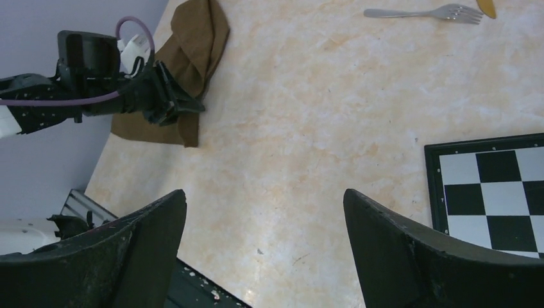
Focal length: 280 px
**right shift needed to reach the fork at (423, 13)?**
yes

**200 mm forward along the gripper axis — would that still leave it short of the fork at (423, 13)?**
yes

